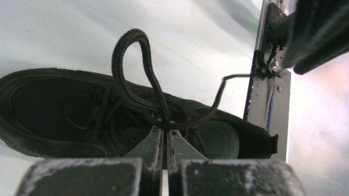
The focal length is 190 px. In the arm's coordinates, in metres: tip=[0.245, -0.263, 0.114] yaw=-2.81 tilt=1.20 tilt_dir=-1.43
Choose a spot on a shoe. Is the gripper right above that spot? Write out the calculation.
Shoe: pixel (47, 110)
Where the gripper would land: (129, 136)
Gap right in the image ≈ -0.085 m
Gap up in the image ≈ 0.010 m
Image right, in the arm's axes = (cos(yaw), sin(yaw)) = (cos(-2.81), sin(-2.81)) = (-0.946, -0.326)
Image up, in the arm's axes = (-sin(yaw), cos(yaw)) = (0.326, -0.946)
Move = gap right * image right + gap up * image up = -0.085 * (-0.946, -0.326) + 0.010 * (0.326, -0.946) = (0.084, 0.018) m
Target = tip + move = (0.245, -0.263) + (0.084, 0.018) = (0.329, -0.245) m
Length of the move = sqrt(0.084^2 + 0.018^2) = 0.086 m
Lined up (within 0.02 m)? 0.086 >= 0.02, so no
